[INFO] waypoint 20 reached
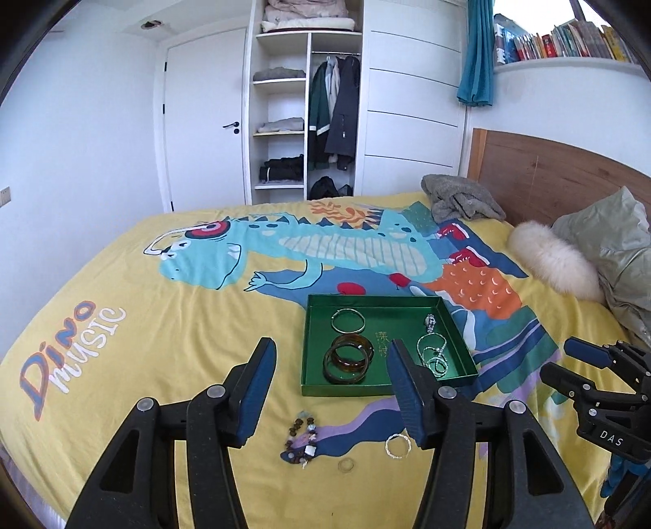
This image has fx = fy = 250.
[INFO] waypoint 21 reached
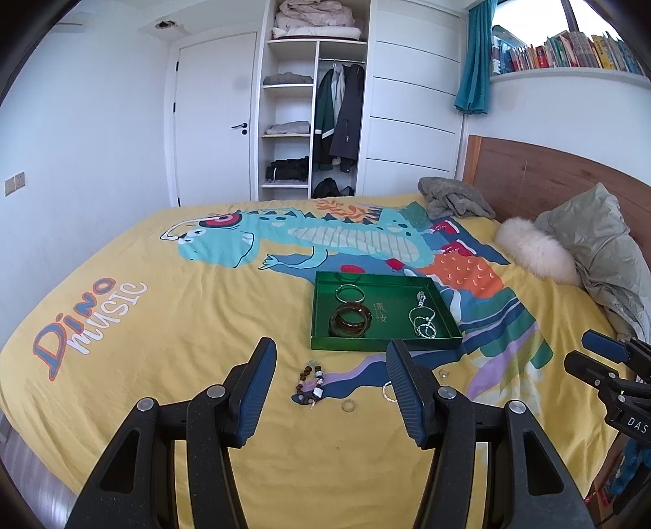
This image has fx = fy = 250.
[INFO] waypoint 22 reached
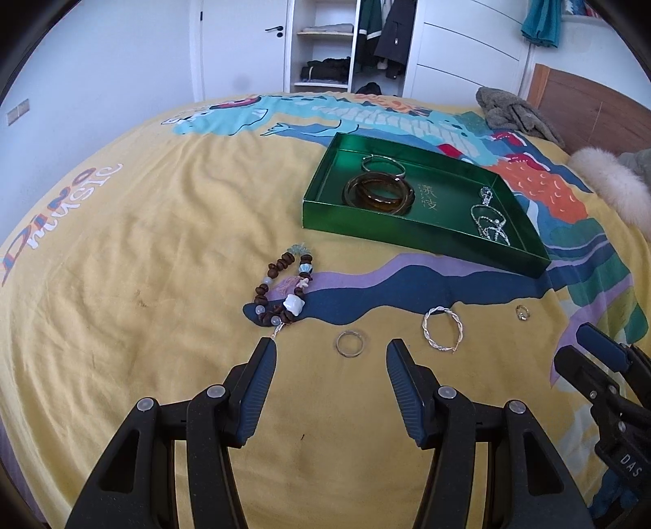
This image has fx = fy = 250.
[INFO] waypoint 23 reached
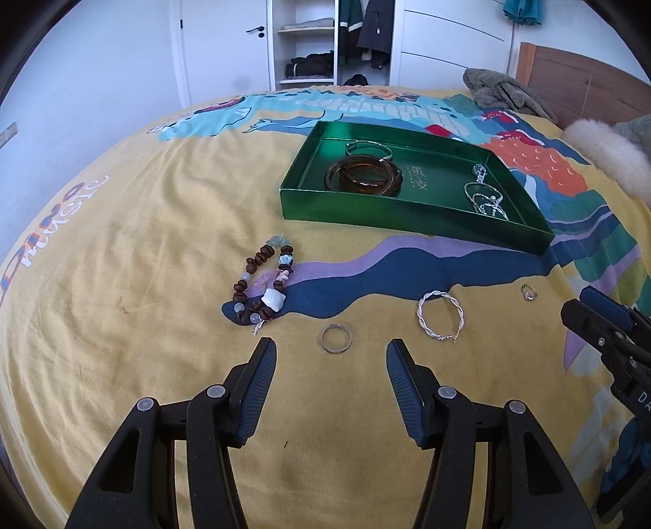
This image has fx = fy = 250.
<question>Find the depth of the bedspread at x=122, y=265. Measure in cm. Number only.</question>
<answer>19.6</answer>
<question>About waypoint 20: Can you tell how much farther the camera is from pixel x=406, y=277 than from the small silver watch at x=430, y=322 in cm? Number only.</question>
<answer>12.2</answer>
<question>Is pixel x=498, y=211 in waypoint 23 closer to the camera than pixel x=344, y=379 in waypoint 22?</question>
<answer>No.</answer>
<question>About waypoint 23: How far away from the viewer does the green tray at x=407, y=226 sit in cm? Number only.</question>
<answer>22.3</answer>
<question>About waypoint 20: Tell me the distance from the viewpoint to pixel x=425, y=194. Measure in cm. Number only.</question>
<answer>113.8</answer>
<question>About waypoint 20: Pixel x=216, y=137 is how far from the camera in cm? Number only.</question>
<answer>179.8</answer>
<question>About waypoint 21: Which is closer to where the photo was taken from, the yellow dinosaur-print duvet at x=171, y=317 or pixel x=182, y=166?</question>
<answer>yellow dinosaur-print duvet at x=171, y=317</answer>
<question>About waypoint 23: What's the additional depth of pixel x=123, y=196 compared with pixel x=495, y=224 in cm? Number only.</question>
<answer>8.6</answer>
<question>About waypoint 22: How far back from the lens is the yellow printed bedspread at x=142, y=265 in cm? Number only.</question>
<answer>20.6</answer>
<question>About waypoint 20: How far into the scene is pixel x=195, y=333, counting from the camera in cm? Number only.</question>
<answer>44.1</answer>
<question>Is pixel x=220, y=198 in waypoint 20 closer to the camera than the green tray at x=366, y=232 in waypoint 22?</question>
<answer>No.</answer>
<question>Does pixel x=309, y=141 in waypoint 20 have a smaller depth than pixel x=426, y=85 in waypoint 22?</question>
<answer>No.</answer>
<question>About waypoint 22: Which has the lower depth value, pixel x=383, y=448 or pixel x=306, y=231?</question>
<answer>pixel x=383, y=448</answer>
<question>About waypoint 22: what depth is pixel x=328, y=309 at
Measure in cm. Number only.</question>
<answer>19.8</answer>
